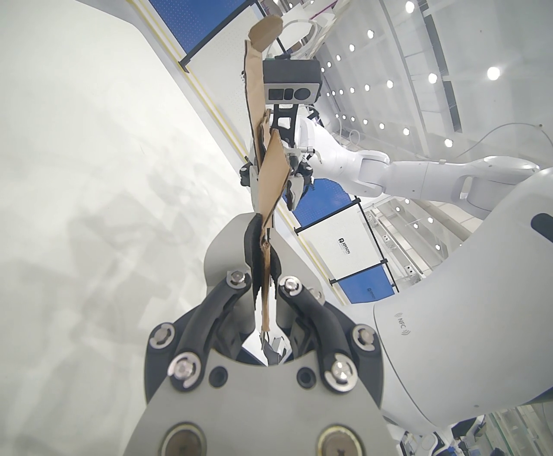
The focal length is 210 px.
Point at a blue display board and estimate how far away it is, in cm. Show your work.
Location: (369, 285)
Edges: (346, 294), (388, 279)
Apparent size = √((388 - 346)² + (294 - 279)²) = 45 px
Real size ≈ 78.4 cm
Distance from the camera = focal length · real size / apparent size = 210 · 78.4 / 45 = 365.9 cm
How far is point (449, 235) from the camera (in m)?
5.024
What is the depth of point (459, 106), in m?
3.908
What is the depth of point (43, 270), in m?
0.153
